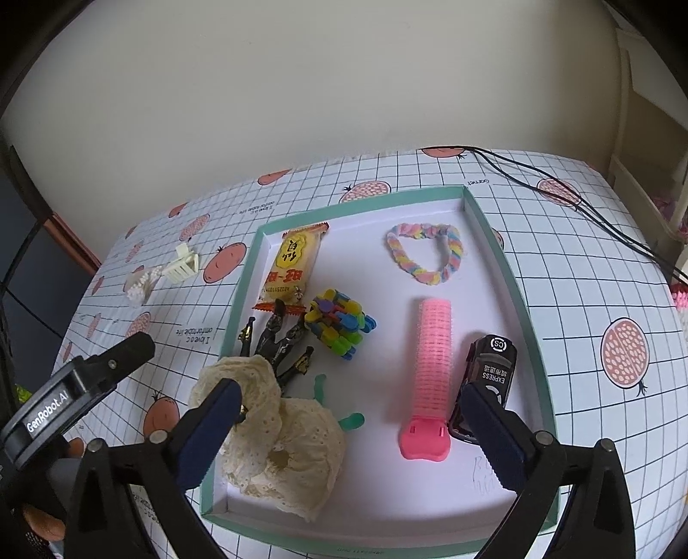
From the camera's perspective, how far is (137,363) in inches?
4.50

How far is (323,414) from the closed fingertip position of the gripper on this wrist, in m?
0.04

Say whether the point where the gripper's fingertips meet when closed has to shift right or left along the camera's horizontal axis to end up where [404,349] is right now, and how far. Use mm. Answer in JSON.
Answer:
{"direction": "right", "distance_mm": 40}

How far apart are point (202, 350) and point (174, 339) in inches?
2.39

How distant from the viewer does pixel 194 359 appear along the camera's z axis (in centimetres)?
24.2

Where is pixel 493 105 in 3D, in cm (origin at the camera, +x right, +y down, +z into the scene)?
(23.0, -31.4, 28.4)

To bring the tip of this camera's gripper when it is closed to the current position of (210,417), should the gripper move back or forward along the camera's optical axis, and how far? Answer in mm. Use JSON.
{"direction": "back", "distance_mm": 55}

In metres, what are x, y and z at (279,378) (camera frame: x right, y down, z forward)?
(-0.053, 0.057, 0.193)

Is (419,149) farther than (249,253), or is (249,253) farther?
(419,149)

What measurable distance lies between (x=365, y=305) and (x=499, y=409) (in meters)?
0.15

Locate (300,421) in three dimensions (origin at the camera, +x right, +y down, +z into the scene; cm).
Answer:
(-2.7, 6.6, 13.7)

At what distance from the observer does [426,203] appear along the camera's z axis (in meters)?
0.25

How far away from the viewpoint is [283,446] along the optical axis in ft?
0.43

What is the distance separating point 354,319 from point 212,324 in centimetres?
17.8

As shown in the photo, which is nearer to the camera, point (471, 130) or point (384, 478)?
point (384, 478)

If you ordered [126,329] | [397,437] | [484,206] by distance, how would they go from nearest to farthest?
[397,437] → [484,206] → [126,329]

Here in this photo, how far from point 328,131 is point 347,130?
3.4 centimetres

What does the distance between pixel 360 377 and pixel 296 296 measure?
8.4 centimetres

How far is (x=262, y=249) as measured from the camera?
281 millimetres

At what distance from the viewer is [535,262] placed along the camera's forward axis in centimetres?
19.6

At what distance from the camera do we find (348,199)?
0.32 m

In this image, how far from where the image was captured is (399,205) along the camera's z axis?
25.7 centimetres

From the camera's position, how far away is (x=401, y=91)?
30.9 cm

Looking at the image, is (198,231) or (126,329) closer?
(126,329)

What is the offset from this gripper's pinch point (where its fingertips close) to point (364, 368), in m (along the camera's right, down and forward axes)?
(0.011, 0.011, 0.059)

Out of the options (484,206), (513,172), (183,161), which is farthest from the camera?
(183,161)

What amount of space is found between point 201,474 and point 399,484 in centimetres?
12.5
